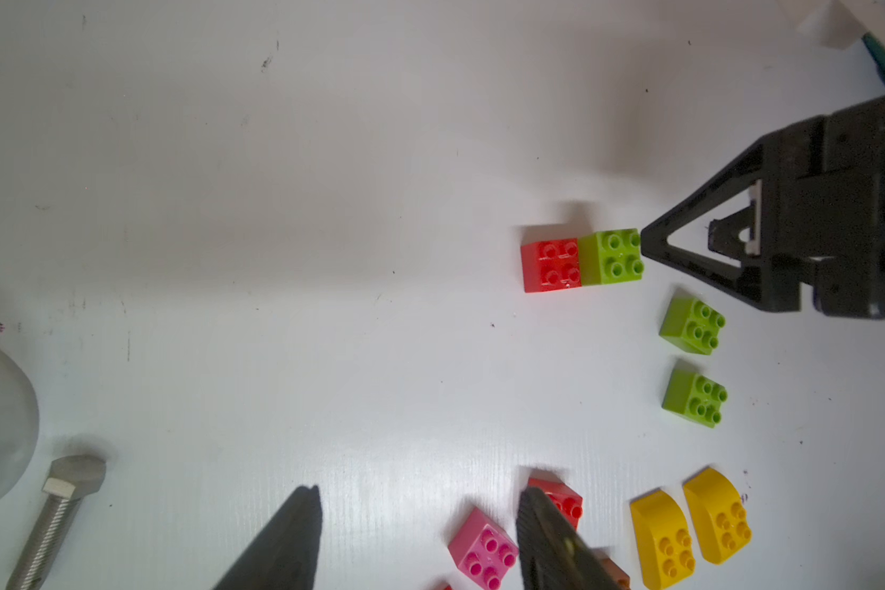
(1) An arm moving in from the image's left side grabs the first object it reaches horizontally. Which is it, the small red plastic brick at [550, 259] or the bolt at [76, 474]?
1) the small red plastic brick
2) the bolt
Solution: 2
(2) If x runs from the photo's left edge rightward, is the small red plastic brick at [550, 259]'s x minus the bolt at [76, 474]'s x positive?
1) no
2) yes
Solution: 2
